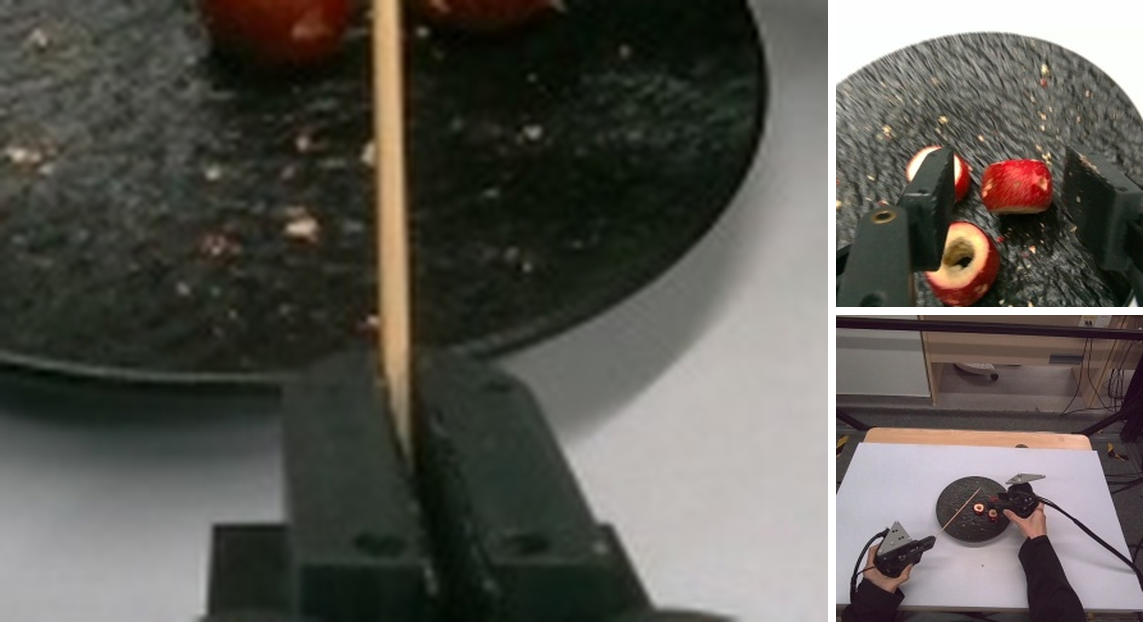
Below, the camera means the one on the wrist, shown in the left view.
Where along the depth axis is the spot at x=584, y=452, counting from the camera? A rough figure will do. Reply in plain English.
Looking through the camera, the spot at x=584, y=452 is about 20 cm away.
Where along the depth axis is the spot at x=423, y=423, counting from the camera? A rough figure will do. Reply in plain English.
Looking through the camera, the spot at x=423, y=423 is about 10 cm away.
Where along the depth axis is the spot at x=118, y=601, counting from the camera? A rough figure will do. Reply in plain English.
Looking through the camera, the spot at x=118, y=601 is about 17 cm away.
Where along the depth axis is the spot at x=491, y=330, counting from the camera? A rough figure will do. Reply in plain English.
Looking through the camera, the spot at x=491, y=330 is about 19 cm away.
